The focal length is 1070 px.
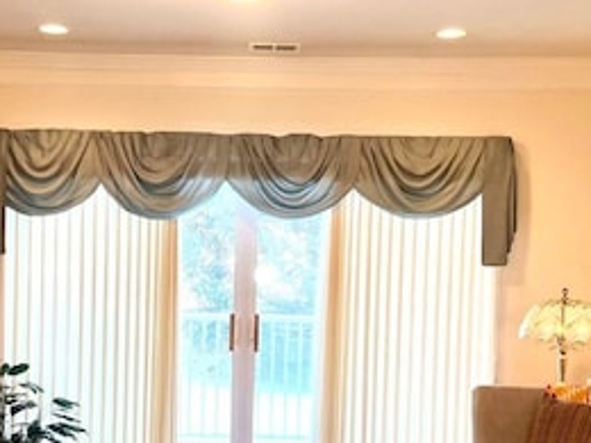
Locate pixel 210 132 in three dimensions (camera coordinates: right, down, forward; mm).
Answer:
(-509, -520, 6354)

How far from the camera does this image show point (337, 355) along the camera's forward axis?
6411 mm

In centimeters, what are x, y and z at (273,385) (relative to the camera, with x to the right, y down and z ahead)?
(-13, 101, 652)

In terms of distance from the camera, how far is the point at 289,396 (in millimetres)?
6529

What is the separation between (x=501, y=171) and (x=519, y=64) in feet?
2.04

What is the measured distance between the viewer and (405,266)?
6425 millimetres

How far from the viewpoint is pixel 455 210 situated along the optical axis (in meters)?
6.34

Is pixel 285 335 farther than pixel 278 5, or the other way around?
pixel 285 335

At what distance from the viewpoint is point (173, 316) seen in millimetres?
6393

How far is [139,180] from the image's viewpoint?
20.4 ft

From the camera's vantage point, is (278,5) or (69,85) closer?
(278,5)

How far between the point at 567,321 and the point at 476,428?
726 millimetres

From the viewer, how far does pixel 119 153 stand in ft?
20.4

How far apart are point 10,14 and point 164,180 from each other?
54.6 inches

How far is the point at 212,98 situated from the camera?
6402 mm

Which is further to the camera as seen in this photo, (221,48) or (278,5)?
(221,48)

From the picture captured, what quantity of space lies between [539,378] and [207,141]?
240 cm

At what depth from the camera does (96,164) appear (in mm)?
6220

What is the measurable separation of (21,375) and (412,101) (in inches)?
112

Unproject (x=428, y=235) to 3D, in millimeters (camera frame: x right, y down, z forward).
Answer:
(783, 87, 6438)

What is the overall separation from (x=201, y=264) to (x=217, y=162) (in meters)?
0.66
